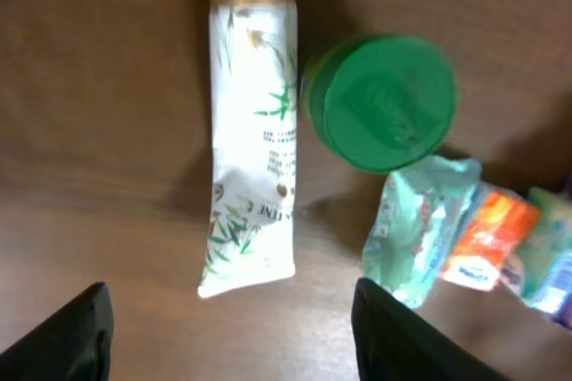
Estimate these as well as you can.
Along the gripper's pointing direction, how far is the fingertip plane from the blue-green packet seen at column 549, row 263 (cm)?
14.0cm.
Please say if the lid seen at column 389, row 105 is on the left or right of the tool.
Right.
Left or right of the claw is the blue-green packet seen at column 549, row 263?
Right.
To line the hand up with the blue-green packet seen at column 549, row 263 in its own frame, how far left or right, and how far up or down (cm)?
Right by 21.6cm and down by 10.8cm.
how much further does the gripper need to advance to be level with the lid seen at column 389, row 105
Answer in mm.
110mm.
